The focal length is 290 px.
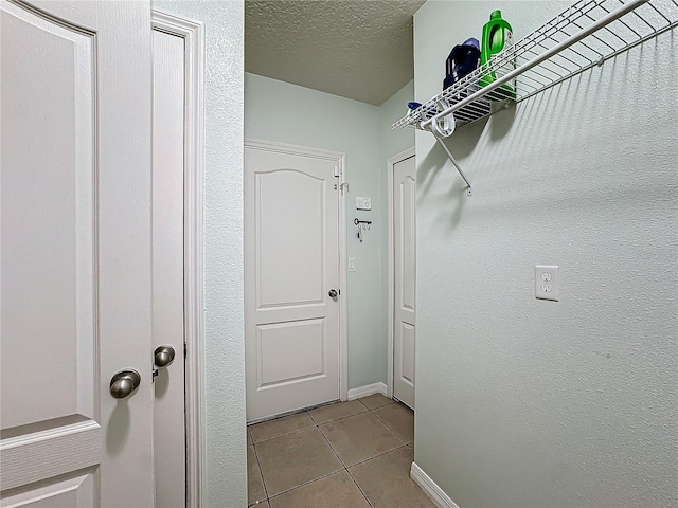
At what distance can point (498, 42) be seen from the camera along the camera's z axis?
1040mm

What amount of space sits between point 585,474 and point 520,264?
26.8 inches

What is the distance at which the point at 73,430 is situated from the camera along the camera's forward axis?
67 cm

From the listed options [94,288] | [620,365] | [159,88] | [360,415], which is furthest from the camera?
[360,415]

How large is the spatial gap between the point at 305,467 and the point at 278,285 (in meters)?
1.17

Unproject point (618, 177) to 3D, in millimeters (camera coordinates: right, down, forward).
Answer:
(799, -220, 839)

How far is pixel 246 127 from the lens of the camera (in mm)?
2096

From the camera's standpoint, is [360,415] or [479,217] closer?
[479,217]

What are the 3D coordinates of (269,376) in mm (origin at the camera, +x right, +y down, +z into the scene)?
(-527, 929, 2225)

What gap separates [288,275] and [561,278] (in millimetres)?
1729

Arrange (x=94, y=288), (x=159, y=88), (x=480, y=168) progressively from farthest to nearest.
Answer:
(x=480, y=168), (x=159, y=88), (x=94, y=288)

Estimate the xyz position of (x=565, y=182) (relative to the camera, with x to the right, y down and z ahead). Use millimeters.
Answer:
(736, -233, 953)

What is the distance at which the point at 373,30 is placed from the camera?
5.57 feet

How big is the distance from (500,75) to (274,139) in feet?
5.13

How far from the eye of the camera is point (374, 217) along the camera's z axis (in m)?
2.61

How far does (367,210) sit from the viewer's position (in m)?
2.57

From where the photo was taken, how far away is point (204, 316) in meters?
1.06

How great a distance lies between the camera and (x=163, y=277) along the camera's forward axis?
1009 mm

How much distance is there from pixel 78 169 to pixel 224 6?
869 millimetres

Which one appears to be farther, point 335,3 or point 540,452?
point 335,3

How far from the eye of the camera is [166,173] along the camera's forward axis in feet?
3.32

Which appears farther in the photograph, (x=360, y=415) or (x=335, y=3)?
(x=360, y=415)

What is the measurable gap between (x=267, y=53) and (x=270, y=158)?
656 mm
